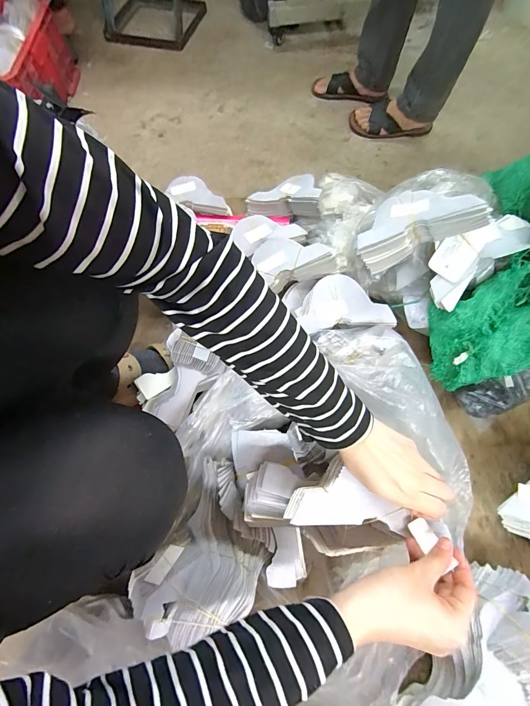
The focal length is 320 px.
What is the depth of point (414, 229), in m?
0.461
